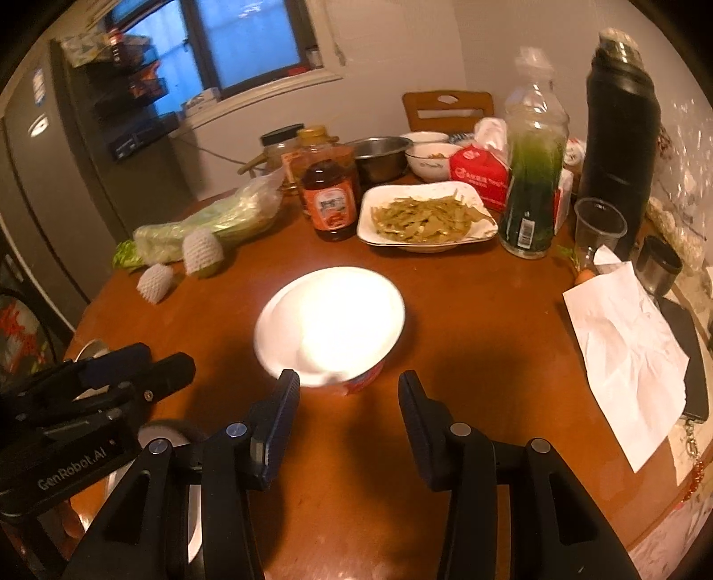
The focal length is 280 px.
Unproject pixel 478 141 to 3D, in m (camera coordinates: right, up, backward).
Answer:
(0.186, 0.240, -0.321)

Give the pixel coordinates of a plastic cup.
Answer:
[599,223]

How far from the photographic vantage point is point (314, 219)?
0.342 metres

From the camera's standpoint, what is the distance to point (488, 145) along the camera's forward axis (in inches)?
12.42

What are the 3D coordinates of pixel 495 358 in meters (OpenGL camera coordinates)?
(0.116, -0.044, -0.199)

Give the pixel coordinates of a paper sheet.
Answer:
(624, 353)

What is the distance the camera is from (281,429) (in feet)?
0.276

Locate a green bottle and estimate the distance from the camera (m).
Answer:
[532, 179], 0.206 m

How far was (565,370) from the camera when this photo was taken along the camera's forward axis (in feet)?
0.567

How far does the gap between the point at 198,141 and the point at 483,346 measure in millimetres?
1509

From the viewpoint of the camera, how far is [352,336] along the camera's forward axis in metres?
0.233

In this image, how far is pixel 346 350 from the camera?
8.94 inches

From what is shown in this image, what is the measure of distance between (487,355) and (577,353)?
0.296ft

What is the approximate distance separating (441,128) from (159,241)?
1.111m

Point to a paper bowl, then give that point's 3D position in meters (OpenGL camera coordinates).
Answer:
[330,321], at (-0.019, -0.015, -0.236)

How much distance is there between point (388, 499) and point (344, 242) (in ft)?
0.978

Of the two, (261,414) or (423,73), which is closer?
(261,414)

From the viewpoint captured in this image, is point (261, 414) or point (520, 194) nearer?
point (261, 414)

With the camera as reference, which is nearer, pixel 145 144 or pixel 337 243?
pixel 337 243

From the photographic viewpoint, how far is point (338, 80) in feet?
3.163

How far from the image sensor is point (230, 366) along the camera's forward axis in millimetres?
246
